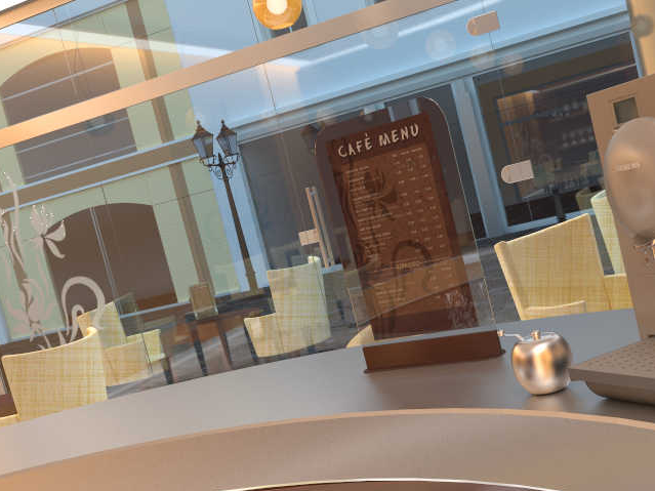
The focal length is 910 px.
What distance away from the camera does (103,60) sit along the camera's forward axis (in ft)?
23.5

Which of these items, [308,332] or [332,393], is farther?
[308,332]

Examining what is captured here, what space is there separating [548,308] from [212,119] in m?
3.47

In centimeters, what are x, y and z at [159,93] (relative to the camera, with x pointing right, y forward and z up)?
(-127, 700, 115)

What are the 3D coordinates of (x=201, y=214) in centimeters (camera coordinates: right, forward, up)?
(-96, 702, 23)

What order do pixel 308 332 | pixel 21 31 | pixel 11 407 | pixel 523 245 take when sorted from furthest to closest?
pixel 21 31 → pixel 308 332 → pixel 11 407 → pixel 523 245

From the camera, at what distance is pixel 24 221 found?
767cm

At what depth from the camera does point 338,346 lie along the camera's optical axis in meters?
6.73

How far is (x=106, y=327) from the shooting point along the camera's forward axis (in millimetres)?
7509

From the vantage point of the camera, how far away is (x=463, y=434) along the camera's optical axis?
3.71 ft

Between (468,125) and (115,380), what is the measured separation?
3.61 meters

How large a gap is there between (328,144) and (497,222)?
15.7 feet

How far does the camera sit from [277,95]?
21.8ft

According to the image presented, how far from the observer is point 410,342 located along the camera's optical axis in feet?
4.87

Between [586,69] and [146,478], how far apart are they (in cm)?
501

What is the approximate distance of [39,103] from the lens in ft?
24.4

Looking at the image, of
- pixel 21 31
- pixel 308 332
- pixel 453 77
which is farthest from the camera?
pixel 21 31

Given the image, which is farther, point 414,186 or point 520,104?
point 520,104

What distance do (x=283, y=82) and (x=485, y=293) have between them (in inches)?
213

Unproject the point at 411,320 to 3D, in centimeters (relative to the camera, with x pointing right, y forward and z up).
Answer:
(14, 148, -12)

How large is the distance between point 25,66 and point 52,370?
325 cm

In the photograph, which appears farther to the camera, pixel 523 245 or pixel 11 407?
pixel 11 407

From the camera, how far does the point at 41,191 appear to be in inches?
298
